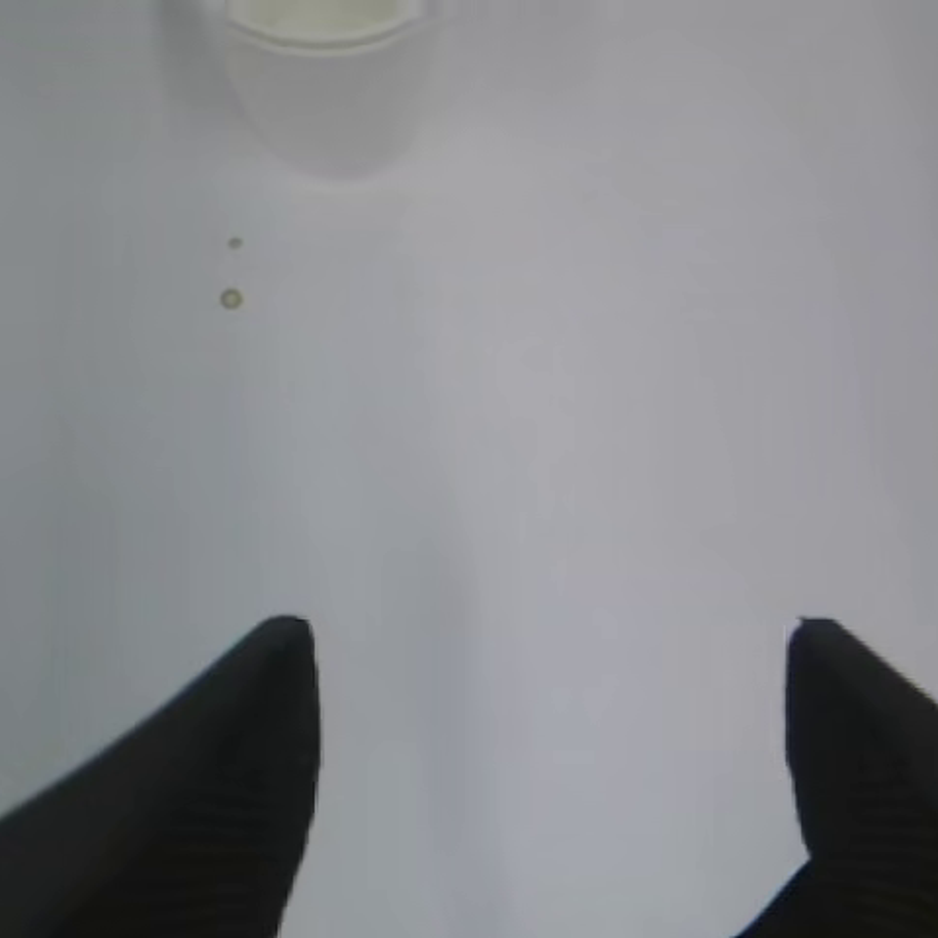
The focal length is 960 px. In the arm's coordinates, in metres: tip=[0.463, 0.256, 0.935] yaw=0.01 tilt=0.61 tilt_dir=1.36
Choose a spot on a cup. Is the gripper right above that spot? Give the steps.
Cup: pixel (327, 86)
Where the gripper would land: (454, 670)
Gap right in the picture: about -0.044 m
Gap up in the picture: about 0.164 m
Picture right, in the arm's axes = (cos(yaw), sin(yaw)) = (cos(0.01), sin(0.01)) = (1.000, 0.010)
Picture up, in the arm's axes = (-sin(yaw), cos(yaw)) = (-0.010, 1.000)
Move = gap right * picture right + gap up * picture up = -0.044 * (1.000, 0.010) + 0.164 * (-0.010, 1.000) = (-0.046, 0.164) m
New position = tip + move = (0.463, 0.256) + (-0.046, 0.164) = (0.417, 0.420) m
Distance to move = sqrt((-0.046)^2 + 0.164^2) = 0.170 m
Lined up (within 0.02 m)? 0.170 >= 0.02, so no
